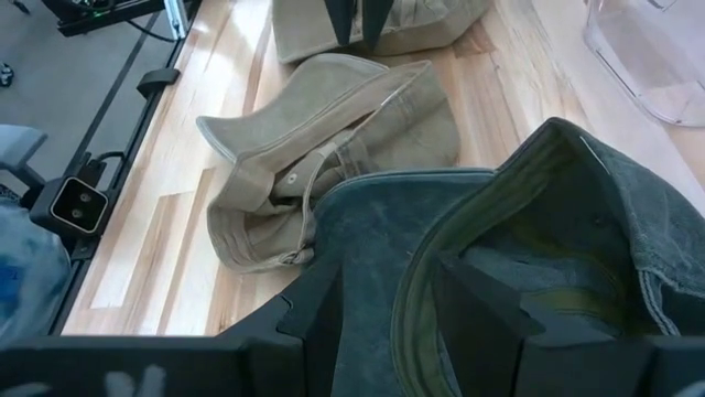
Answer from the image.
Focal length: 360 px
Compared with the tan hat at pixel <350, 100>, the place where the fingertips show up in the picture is lower.
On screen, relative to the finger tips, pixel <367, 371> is lower.
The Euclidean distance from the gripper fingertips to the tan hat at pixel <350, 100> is 25 cm.
